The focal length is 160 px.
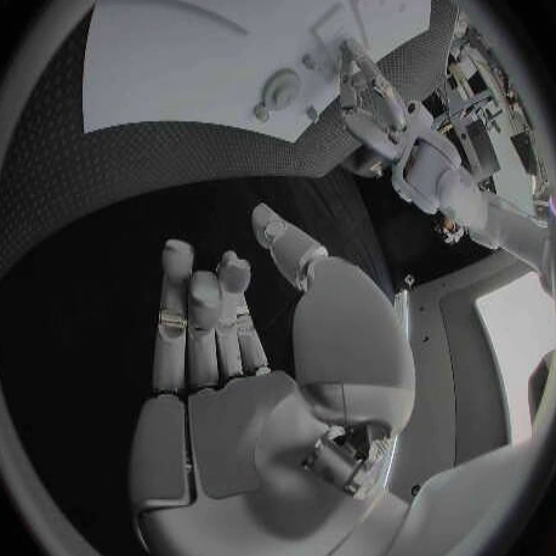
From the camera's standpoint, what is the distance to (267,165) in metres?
0.398

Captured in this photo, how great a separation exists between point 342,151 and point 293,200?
0.884m

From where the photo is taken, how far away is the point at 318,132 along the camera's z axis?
0.368 meters

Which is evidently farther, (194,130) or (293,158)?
(293,158)

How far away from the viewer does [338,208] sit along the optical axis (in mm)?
2061

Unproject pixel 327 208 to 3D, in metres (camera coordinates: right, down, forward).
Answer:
(0.593, -0.669, 1.848)

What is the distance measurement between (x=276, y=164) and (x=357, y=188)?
2996 mm

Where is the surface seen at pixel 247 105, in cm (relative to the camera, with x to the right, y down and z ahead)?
(-4.3, -20.4, 18.6)

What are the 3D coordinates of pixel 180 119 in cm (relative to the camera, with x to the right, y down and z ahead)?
(-12.0, -15.9, 14.3)

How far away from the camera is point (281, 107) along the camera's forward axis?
0.198m

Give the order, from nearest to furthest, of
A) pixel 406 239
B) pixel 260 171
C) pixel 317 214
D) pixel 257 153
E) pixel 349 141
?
1. pixel 257 153
2. pixel 260 171
3. pixel 349 141
4. pixel 317 214
5. pixel 406 239

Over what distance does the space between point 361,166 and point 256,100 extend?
151.4 centimetres

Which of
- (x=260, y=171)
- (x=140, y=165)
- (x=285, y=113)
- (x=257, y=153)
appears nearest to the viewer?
(x=140, y=165)

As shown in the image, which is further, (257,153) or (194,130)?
(257,153)

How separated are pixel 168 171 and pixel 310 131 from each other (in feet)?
1.092

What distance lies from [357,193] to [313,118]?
3.038 meters

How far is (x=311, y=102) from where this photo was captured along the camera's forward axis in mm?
243

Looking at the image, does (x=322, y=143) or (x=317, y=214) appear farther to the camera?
(x=317, y=214)

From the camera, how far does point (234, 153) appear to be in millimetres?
278

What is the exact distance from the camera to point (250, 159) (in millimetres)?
327

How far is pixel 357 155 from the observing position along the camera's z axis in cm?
127.1

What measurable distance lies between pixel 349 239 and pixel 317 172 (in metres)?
1.654

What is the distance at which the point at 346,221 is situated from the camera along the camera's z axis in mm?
2170
